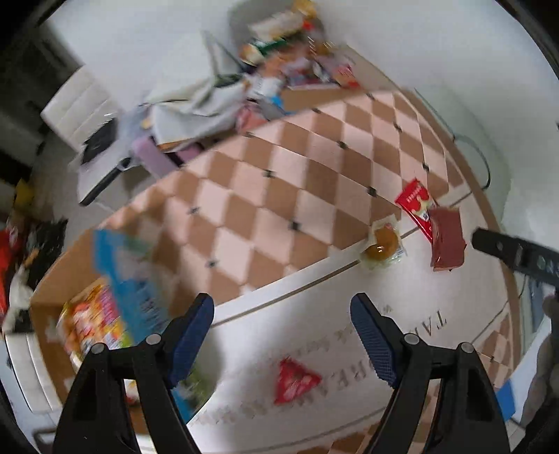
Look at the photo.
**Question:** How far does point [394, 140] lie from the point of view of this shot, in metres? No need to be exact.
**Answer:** About 0.29 metres.

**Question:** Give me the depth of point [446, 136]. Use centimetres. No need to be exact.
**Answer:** About 28 centimetres.

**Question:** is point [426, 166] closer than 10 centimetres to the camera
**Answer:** No

